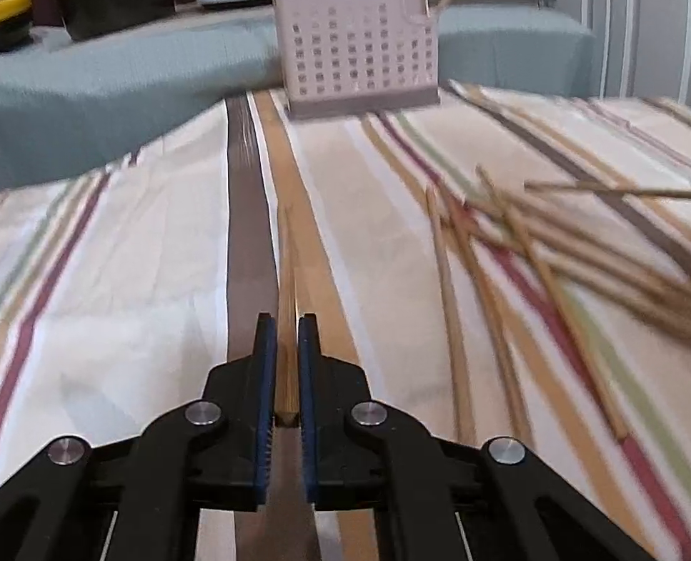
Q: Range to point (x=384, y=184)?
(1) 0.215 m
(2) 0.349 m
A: 2
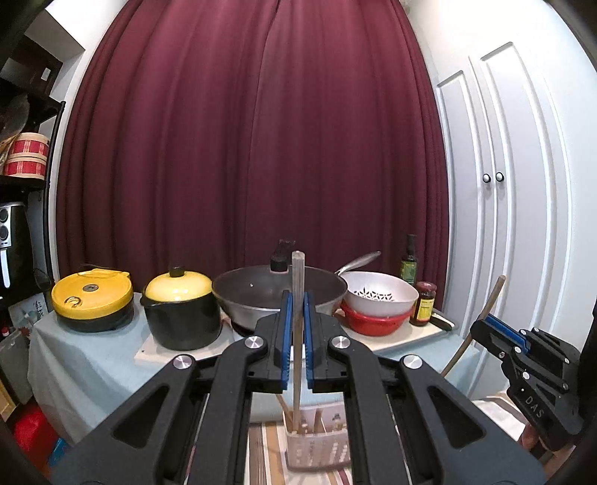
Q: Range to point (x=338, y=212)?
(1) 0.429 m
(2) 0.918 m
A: 2
